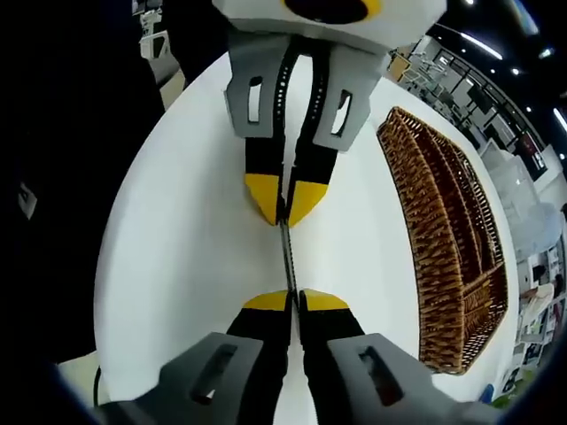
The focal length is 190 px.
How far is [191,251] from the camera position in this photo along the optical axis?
11.5cm

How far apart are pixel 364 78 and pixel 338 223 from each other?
0.12m

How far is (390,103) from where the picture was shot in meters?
0.35

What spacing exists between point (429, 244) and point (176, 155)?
257mm

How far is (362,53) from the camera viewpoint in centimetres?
6.3

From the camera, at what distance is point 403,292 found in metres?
0.14

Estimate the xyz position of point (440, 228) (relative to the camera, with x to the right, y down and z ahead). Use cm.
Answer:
(13.8, 2.2, 13.4)

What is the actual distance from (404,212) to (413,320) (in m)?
0.12

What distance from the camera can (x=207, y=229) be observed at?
0.412 ft

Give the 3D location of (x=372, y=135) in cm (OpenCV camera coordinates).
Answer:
(11.6, -10.4, 24.3)

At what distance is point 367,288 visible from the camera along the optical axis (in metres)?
0.14

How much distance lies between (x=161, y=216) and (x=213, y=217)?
0.04 m

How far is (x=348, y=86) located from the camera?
7.6 centimetres

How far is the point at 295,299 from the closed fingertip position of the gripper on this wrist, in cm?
1.7

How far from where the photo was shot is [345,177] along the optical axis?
18.5 cm

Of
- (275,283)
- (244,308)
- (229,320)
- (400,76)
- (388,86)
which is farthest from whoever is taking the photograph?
(400,76)

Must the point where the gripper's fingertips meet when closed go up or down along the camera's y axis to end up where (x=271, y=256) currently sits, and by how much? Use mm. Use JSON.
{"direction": "up", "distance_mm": 19}

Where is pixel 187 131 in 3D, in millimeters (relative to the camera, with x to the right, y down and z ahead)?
(-111, -78, 162)

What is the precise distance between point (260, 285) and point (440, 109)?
545.3cm

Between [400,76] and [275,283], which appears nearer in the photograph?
[275,283]

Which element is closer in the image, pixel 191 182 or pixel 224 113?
pixel 191 182

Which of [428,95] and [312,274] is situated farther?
[428,95]

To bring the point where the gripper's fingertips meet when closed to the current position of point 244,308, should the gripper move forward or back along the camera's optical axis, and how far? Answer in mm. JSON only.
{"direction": "back", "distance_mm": 51}

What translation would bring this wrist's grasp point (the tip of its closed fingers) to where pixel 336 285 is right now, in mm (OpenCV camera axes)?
(21, 6, 3)

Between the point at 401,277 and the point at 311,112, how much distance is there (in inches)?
6.38

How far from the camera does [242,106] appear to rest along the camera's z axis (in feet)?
0.28

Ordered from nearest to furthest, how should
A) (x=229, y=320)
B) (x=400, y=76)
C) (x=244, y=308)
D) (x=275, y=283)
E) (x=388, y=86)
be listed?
(x=244, y=308)
(x=229, y=320)
(x=275, y=283)
(x=388, y=86)
(x=400, y=76)
